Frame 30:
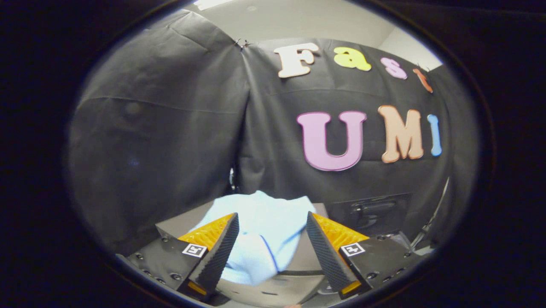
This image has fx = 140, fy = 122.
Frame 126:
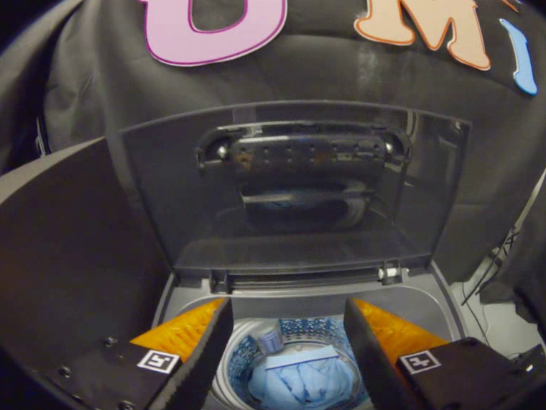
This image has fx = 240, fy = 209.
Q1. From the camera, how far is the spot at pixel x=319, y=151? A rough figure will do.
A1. 18 centimeters

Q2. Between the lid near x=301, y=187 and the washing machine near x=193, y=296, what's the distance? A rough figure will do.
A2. 20 centimeters

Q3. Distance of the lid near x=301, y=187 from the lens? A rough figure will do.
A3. 21 centimeters

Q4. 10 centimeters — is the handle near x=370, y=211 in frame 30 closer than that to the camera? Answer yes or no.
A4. No

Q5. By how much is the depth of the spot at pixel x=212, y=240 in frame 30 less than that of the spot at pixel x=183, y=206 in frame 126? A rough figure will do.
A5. 15 centimeters

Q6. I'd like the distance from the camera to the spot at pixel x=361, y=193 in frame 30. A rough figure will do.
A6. 55 centimeters

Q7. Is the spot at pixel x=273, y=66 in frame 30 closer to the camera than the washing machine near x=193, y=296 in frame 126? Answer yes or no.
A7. No

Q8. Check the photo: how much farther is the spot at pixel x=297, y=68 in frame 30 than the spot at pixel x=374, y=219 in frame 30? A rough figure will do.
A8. 20 centimeters

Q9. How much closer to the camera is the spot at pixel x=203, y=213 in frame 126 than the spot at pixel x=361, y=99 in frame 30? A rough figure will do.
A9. 25 centimeters

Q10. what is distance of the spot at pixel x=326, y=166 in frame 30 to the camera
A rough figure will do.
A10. 59 centimeters

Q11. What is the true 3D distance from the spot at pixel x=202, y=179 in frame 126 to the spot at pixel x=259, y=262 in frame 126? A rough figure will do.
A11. 13 centimeters

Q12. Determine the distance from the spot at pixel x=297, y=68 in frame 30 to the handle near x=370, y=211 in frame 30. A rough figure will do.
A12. 76 centimeters

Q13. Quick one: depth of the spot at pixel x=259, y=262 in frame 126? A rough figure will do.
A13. 27 centimeters

